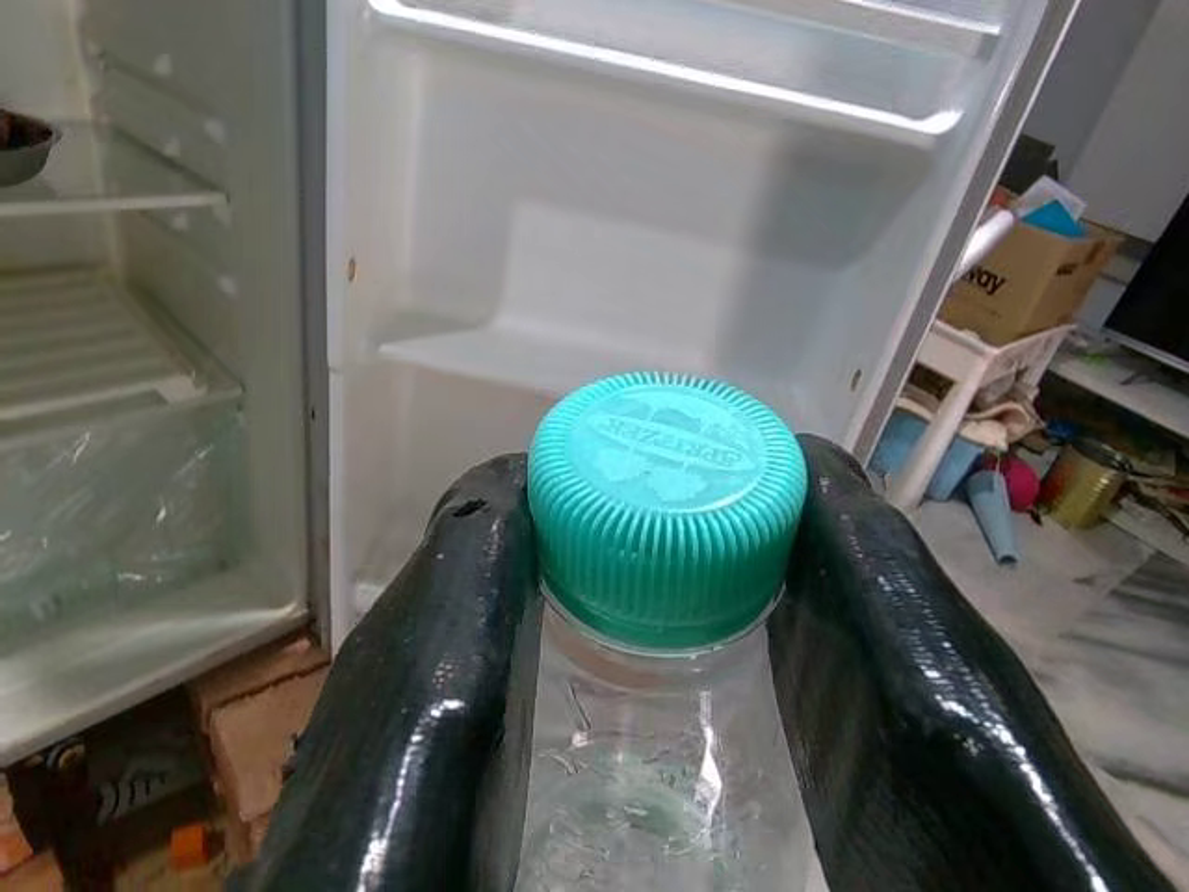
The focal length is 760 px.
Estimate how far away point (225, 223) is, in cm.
61.7
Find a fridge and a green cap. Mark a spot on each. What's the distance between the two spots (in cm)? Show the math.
Fridge: pixel (331, 298), depth ≈ 47.4 cm
Green cap: pixel (666, 478), depth ≈ 8.0 cm
Offset across the image ≈ 19.6 cm
Depth offset = 47.4 − 8.0 = 39.4 cm
Straight-line distance = √(offset across the image² + depth offset²) = √(19.6² + 39.4²) = 44.0 cm
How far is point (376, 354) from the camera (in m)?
0.516
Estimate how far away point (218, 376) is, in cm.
69.6
